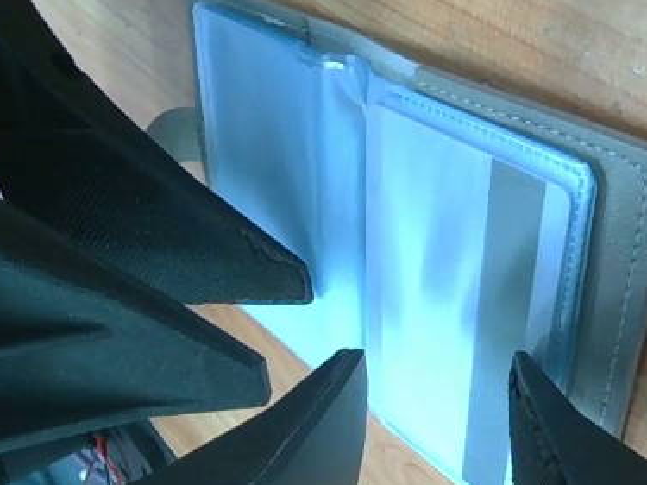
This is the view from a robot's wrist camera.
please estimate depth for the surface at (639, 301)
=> It's 0.122 m away.
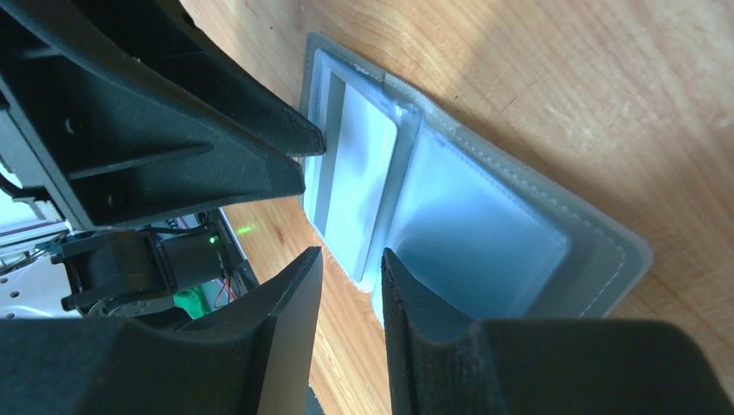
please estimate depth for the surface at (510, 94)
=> It's 0.103 m away.
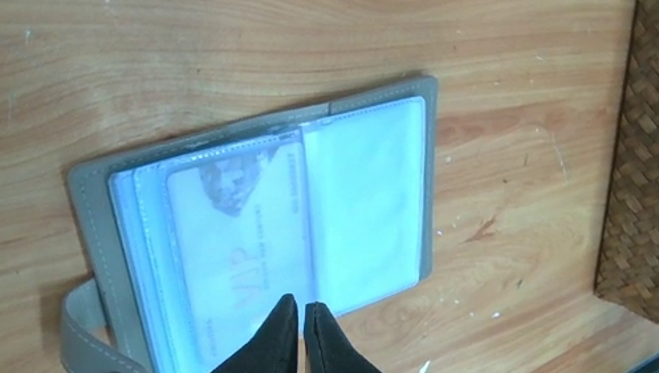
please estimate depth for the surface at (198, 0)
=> It's 0.193 m away.
